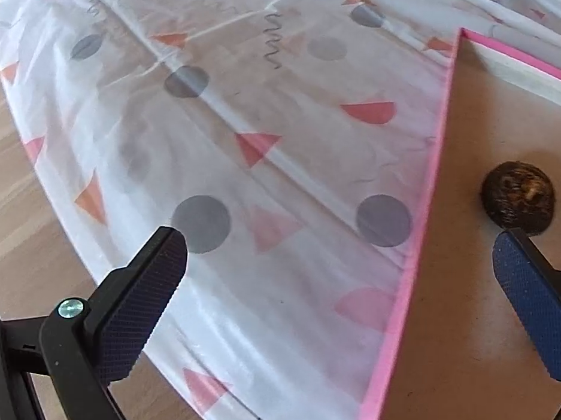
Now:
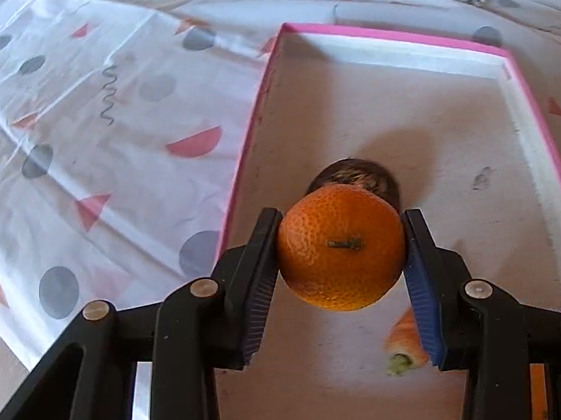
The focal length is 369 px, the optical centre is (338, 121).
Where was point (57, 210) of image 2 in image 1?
[211, 137]
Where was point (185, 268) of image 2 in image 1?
[362, 227]
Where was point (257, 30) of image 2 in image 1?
[422, 26]
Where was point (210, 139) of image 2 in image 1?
[385, 112]
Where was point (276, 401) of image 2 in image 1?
[432, 367]
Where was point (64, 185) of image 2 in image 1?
[222, 114]
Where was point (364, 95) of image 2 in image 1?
[516, 112]
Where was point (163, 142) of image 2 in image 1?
[338, 101]
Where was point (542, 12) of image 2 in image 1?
out of view
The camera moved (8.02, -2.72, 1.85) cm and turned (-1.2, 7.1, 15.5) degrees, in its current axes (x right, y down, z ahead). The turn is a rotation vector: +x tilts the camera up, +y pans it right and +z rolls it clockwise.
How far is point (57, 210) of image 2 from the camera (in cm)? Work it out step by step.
Match in image 1: (211, 137)
Lens distortion: too large to triangulate
Estimated depth ~ 17.2 cm
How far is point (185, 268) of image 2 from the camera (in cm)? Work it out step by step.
Match in image 1: (362, 227)
Lens distortion: too large to triangulate
Estimated depth ~ 16.5 cm
